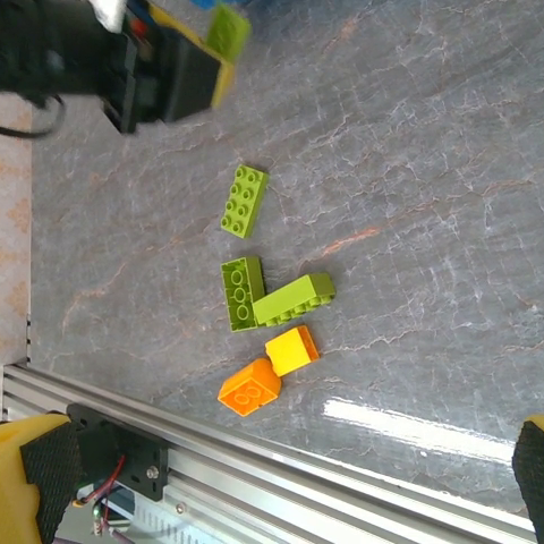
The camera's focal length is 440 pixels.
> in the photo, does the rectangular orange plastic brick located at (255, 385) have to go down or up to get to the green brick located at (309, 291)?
up
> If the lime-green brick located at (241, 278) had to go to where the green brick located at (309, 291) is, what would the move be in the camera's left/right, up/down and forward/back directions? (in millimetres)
right by 59 millimetres; down by 9 millimetres; back by 54 millimetres
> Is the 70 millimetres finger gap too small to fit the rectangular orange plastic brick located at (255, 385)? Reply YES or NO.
NO
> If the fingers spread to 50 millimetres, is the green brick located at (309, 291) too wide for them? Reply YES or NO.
NO
